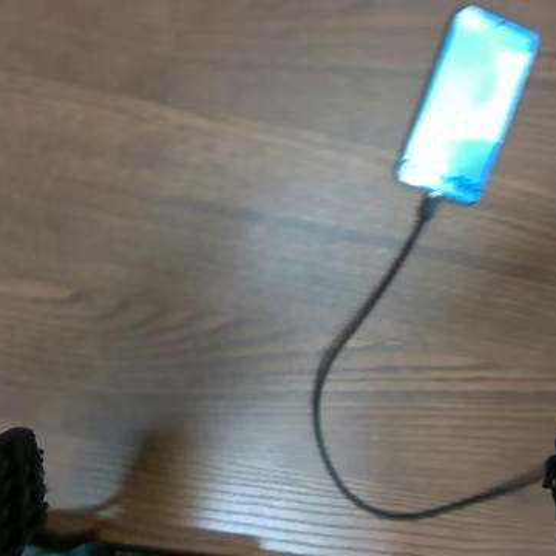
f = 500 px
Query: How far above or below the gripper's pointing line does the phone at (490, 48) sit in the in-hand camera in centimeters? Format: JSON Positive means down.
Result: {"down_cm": -6.2}
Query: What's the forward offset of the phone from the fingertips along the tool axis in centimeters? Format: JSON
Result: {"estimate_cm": 39.6}
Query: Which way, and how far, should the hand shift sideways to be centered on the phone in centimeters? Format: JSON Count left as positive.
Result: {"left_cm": -17.5}
